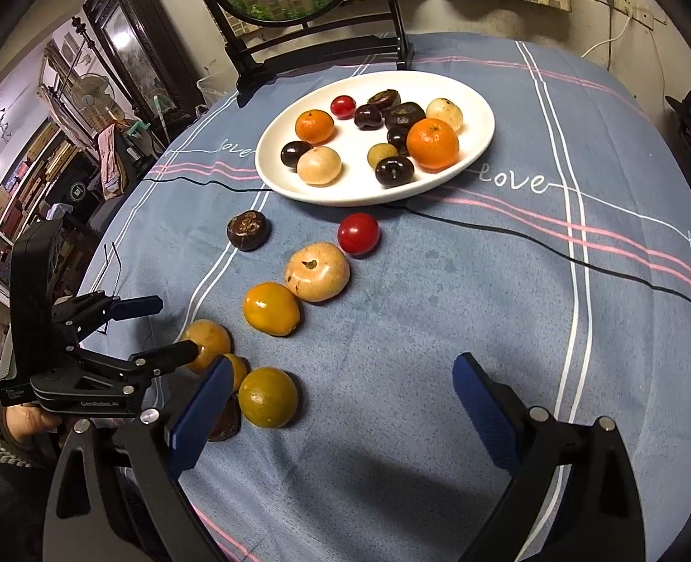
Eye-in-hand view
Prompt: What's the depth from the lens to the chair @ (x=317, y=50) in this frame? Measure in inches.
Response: 15.8 inches.

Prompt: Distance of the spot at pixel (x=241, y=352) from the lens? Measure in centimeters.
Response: 20.4 centimeters.

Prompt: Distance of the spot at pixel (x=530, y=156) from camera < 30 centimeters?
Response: Yes.

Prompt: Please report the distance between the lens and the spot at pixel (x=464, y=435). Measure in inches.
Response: 5.2 inches.

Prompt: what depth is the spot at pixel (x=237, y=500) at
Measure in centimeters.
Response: 14.1 centimeters.

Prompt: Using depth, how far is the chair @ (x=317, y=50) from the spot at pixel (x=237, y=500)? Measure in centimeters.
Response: 65.6 centimeters.

